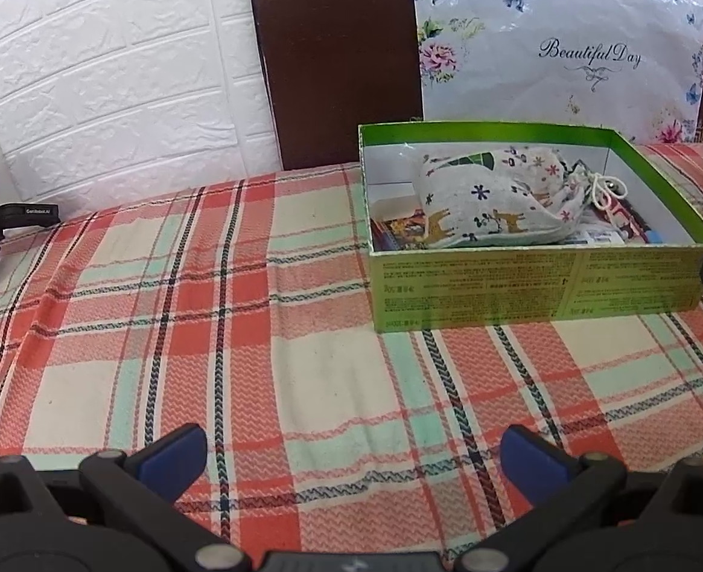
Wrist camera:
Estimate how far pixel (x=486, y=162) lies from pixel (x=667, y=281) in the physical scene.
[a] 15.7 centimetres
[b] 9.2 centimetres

[a] 15.7 centimetres

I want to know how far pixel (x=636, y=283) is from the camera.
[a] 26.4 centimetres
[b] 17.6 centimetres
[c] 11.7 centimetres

[a] 26.4 centimetres

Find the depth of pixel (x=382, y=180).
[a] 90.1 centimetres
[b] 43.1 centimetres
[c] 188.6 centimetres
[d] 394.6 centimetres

[b] 43.1 centimetres

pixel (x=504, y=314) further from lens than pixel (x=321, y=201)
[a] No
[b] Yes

[a] No

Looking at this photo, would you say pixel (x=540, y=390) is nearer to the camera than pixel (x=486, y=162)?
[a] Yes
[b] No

[a] Yes

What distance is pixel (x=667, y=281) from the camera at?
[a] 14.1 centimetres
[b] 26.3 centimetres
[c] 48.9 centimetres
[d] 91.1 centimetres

[b] 26.3 centimetres

